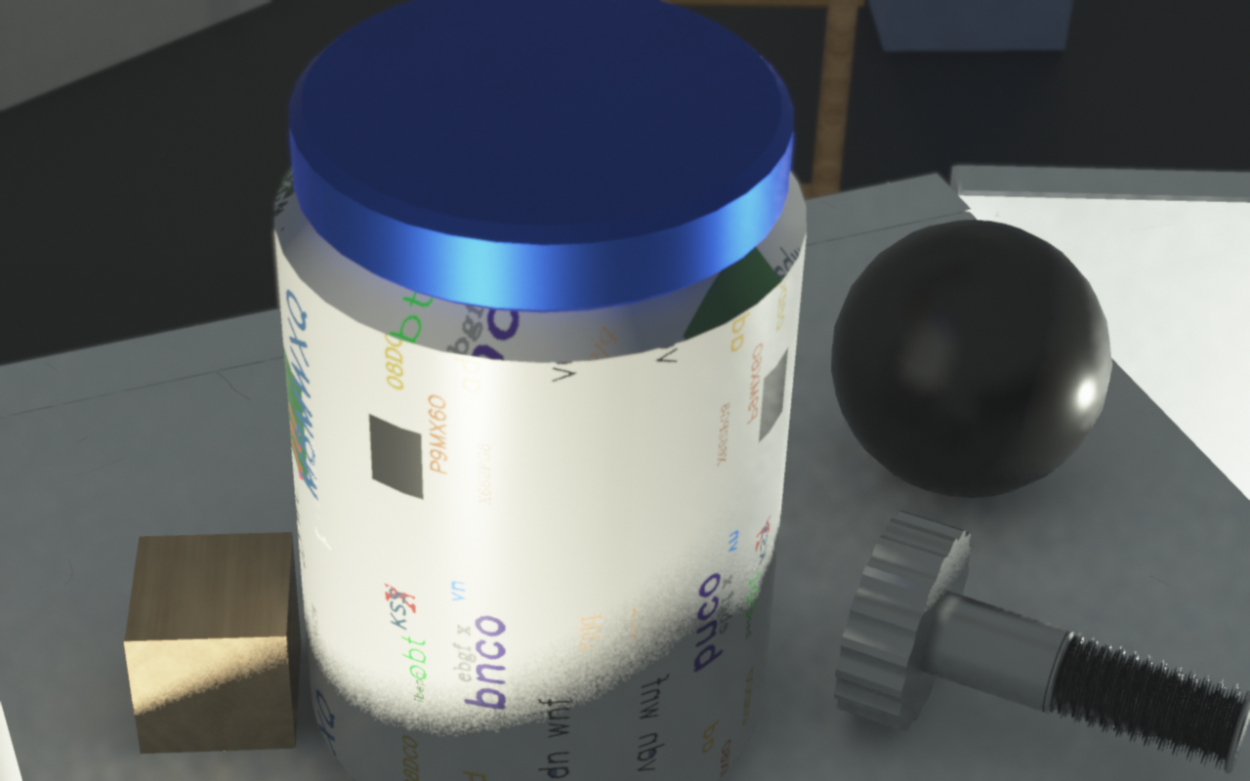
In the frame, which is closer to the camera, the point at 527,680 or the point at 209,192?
the point at 527,680

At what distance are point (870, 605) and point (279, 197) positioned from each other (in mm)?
126

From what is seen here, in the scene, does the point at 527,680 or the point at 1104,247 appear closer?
the point at 527,680

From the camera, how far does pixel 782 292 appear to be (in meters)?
0.344

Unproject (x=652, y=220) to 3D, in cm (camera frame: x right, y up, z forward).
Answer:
(0.4, 2.4, 32.0)

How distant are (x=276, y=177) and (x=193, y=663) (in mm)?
2826

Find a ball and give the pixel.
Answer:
[971, 358]

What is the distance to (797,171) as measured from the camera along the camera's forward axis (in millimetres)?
3222

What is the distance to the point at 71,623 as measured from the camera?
1.426ft

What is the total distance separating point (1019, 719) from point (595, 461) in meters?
0.126

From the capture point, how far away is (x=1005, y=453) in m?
0.443

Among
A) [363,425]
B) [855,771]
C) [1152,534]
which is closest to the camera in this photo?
[363,425]

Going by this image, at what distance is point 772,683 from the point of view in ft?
1.401

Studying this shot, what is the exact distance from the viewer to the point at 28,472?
470 millimetres

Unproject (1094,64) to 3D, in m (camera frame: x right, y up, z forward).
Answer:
(0.724, 0.503, 3.494)

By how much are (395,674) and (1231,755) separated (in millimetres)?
143

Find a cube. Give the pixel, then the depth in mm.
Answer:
(214, 642), 393 mm

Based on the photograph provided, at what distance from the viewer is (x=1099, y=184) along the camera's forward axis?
0.573m

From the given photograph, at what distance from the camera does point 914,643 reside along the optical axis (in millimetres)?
396
